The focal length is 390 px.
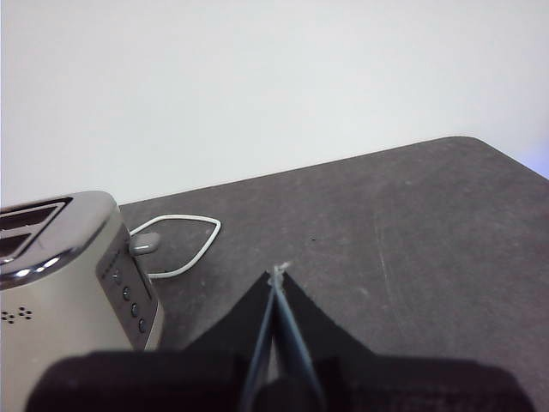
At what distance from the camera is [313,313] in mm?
99

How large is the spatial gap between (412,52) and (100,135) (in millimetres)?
618

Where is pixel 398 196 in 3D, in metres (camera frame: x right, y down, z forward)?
(0.193, -0.013, 0.638)

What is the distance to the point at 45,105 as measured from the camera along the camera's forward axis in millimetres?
730

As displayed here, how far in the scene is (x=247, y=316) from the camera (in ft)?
0.313

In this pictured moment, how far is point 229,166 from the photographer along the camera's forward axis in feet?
2.675

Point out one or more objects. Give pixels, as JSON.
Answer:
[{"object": "white cord", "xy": [203, 251]}]

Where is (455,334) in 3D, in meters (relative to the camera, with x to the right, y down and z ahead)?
(0.172, 0.128, 0.384)

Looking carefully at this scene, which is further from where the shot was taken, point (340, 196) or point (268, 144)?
point (268, 144)

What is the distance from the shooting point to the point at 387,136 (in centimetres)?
80.5

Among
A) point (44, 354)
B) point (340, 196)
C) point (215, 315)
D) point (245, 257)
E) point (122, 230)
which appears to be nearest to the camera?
point (44, 354)

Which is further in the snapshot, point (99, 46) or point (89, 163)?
point (89, 163)

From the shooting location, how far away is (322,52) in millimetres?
716

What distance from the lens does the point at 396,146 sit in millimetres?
816

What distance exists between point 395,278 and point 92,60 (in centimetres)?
63.5

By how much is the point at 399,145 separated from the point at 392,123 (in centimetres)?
5.3

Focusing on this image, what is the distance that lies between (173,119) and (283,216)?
0.998 ft

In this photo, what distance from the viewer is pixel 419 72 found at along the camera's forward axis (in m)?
0.743
